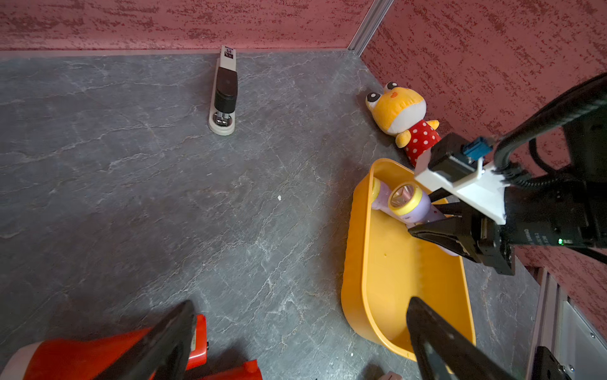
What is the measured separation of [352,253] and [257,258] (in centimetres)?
12.2

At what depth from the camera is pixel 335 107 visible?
0.46 m

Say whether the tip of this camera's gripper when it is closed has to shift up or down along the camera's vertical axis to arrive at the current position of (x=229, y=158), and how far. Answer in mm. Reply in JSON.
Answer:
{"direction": "up", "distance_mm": 91}

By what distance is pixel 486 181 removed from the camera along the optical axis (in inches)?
8.17

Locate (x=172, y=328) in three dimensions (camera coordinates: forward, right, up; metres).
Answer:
(0.078, -0.047, -0.048)

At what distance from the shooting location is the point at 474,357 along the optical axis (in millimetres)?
63

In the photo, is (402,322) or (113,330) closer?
(113,330)

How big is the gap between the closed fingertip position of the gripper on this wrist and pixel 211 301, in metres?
0.17

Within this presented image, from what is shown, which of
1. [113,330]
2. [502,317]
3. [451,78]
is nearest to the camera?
[113,330]

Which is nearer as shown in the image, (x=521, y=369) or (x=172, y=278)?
(x=172, y=278)

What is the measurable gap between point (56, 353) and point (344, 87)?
56.1 cm

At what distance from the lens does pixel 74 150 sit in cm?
23.2

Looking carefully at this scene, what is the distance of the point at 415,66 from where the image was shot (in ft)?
1.88

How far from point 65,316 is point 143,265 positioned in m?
0.06

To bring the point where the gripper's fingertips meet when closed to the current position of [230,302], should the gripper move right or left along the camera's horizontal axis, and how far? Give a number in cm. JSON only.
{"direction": "left", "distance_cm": 7.5}

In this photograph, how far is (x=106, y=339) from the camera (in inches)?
6.28

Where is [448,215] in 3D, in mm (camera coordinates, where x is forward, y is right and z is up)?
(301, 208, -35)

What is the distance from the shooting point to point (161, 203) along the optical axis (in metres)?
0.24

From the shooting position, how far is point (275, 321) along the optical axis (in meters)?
0.24

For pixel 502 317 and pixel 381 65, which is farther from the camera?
pixel 381 65

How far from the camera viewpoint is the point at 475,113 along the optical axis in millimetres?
512

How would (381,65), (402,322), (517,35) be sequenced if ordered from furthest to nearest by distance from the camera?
(381,65)
(517,35)
(402,322)

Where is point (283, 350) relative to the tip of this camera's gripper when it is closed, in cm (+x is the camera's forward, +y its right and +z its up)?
(13.2, -1.9, -11.1)

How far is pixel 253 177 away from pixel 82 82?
9.28 inches

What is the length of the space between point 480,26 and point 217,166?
604mm

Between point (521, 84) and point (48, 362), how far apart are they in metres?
0.75

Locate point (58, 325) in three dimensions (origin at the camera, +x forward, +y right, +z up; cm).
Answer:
(17.2, -19.7, -10.4)
